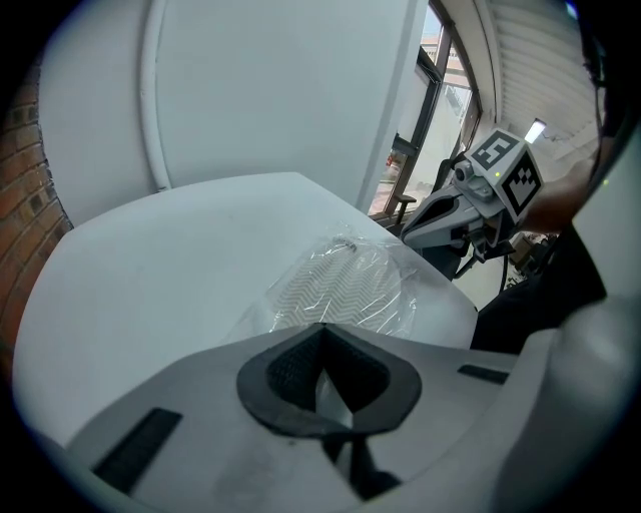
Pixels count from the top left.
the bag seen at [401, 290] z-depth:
17.0 cm
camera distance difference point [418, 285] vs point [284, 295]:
4.1 cm
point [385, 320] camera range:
14.3 cm
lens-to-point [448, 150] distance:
178.2 cm
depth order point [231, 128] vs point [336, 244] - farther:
point [231, 128]
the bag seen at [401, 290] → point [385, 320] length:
4.8 cm
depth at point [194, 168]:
34.4 cm
